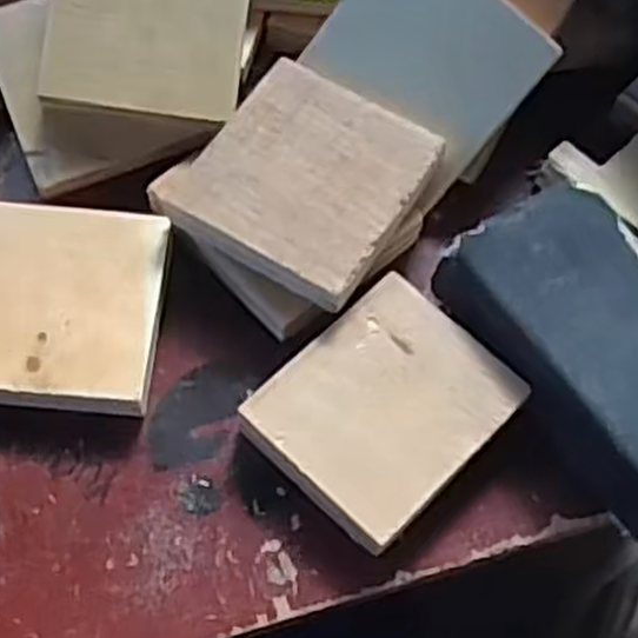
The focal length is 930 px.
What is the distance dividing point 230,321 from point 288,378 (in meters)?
0.050

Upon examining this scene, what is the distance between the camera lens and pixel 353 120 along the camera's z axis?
0.408m

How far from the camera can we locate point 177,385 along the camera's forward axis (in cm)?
38.6

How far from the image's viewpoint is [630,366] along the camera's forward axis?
0.360 m

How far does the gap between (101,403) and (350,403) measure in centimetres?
9.8

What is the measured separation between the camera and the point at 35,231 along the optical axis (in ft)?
1.313

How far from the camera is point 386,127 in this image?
0.407 metres

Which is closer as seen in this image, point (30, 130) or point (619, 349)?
point (619, 349)

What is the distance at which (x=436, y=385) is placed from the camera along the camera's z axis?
37.1 cm

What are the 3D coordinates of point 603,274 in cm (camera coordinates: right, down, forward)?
(11.4, -1.7, 38.1)

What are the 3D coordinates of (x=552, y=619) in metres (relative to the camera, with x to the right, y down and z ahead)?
(0.240, 0.309, 0.948)

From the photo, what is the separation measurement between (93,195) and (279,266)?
101mm

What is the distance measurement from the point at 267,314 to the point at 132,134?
104mm

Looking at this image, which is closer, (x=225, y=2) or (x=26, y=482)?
(x=26, y=482)

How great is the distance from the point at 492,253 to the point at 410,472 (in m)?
0.095

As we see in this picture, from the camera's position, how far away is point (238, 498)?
1.202ft

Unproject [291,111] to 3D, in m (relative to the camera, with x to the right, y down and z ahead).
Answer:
(-0.012, -0.089, 0.411)

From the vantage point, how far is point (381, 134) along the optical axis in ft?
1.331

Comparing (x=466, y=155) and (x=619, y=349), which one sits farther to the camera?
(x=466, y=155)

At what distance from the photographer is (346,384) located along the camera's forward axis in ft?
1.207
